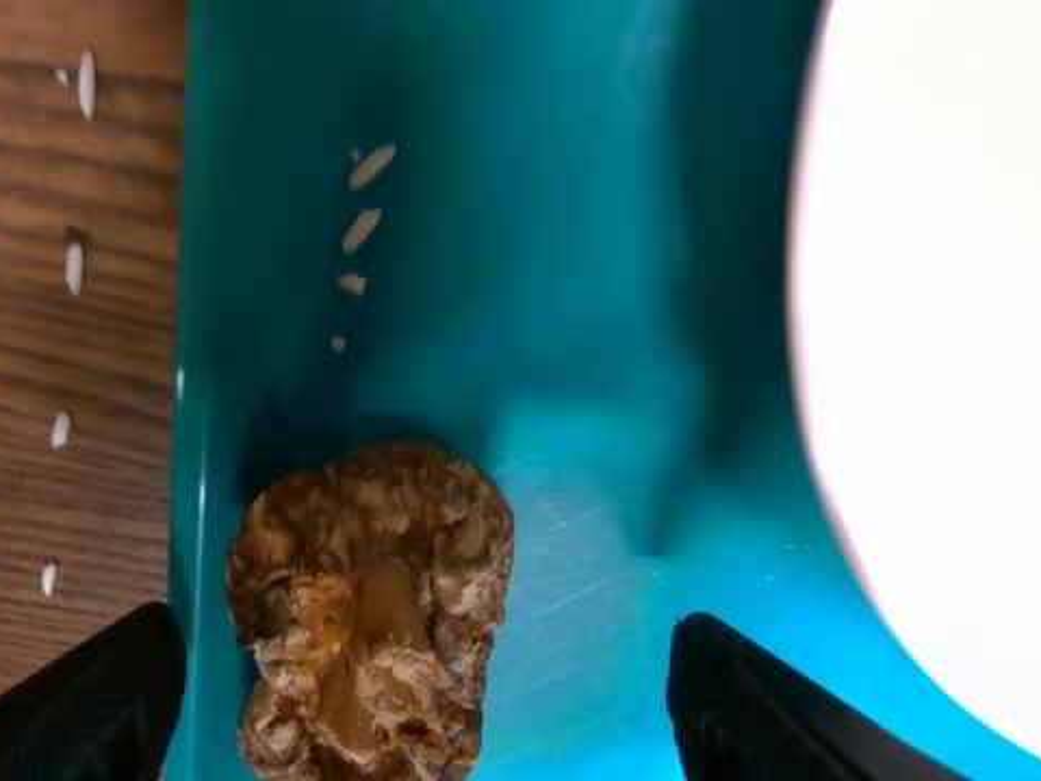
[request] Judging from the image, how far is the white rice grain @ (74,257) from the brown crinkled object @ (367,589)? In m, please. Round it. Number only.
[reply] 0.06
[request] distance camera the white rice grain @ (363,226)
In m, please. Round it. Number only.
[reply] 0.09
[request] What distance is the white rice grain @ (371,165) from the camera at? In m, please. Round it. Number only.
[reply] 0.09
